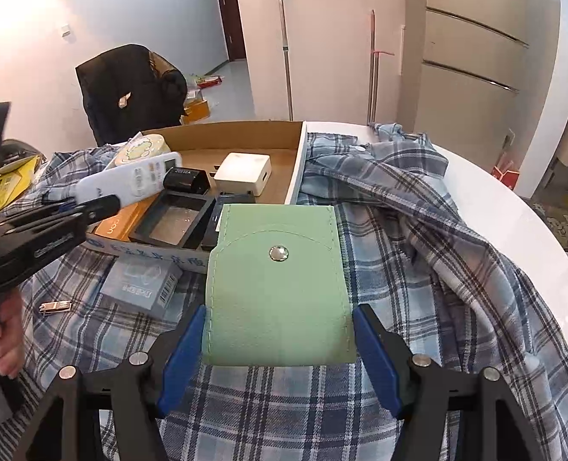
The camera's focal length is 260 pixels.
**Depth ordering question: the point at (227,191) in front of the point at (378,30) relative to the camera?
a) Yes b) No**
a) Yes

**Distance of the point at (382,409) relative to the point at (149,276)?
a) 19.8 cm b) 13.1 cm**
a) 19.8 cm

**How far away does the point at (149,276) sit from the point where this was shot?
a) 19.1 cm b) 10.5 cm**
a) 19.1 cm

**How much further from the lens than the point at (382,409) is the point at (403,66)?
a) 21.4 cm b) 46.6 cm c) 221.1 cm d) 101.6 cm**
d) 101.6 cm

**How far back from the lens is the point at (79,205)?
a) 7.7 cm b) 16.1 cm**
b) 16.1 cm

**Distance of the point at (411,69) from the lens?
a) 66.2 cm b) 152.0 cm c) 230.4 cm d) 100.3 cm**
d) 100.3 cm

